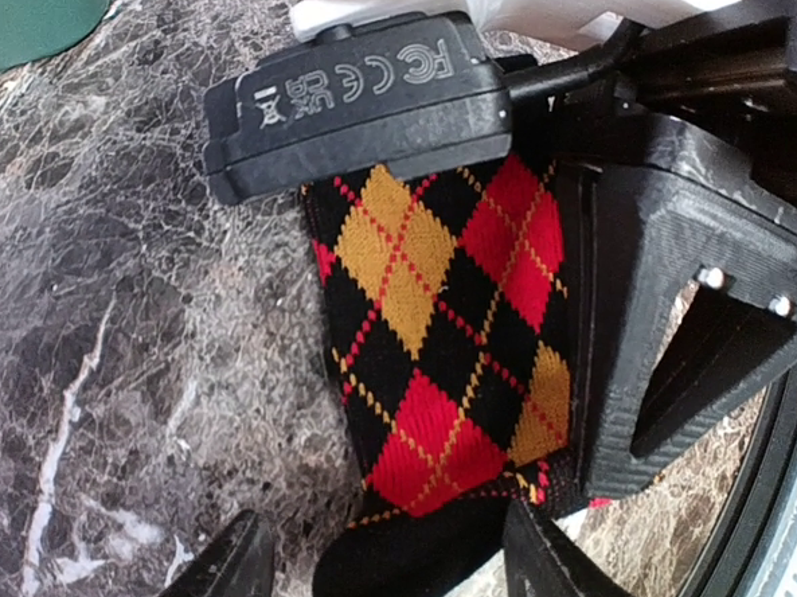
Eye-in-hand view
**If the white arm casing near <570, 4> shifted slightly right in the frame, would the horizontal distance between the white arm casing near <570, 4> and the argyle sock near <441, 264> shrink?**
No

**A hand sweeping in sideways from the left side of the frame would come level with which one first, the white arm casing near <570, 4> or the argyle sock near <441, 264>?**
The argyle sock

